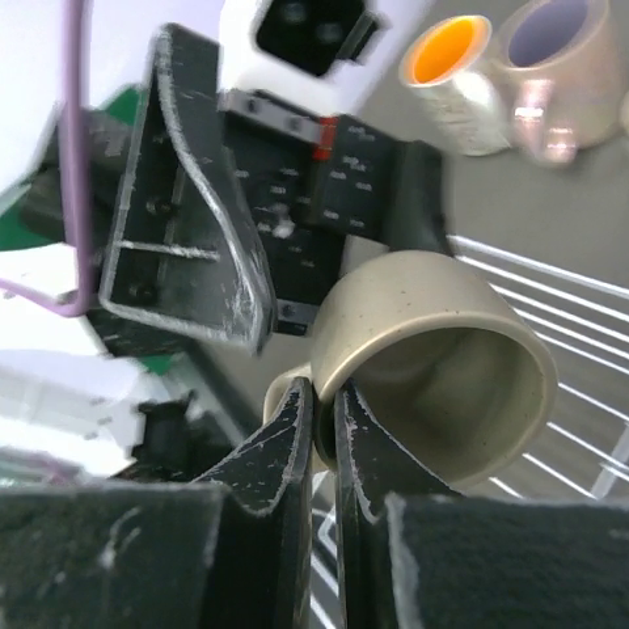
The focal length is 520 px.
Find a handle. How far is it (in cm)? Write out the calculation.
Position in the image: (552, 144)
Edges: (523, 83), (557, 164)
Size in pixels = sqrt((557 - 523)^2 + (164 - 83)^2) = 88 px
True size ≈ 7.9 cm
Depth = focal length * true size / size in pixels = 520 * 7.9 / 88 = 46.7 cm
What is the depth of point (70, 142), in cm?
22.1
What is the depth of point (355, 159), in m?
0.230
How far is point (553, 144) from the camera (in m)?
0.472
